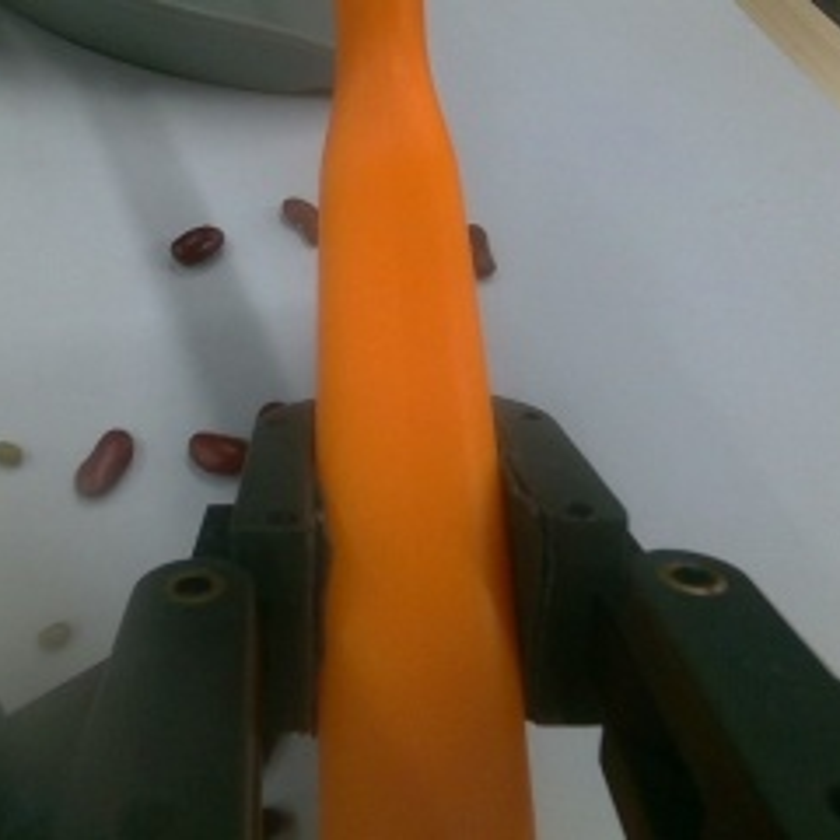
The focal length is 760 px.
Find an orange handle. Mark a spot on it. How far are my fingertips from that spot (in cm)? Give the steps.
Where the fingertips would meet: pixel (391, 463), depth ≈ 11.2 cm
Orange handle: pixel (421, 754), depth ≈ 7.2 cm
Forward = object depth − fingertip depth = 7.2 − 11.2 = -4.0 cm
Right of the fingertips ≈ 0.0 cm
Down from the fingertips ≈ 2.5 cm
Distance = √(forward² + right² + down²) = √((-4.0)² + 0.0² + 2.5²) = 4.7 cm
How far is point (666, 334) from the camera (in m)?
0.207
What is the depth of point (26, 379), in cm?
16.3
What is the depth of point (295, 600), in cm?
7.5
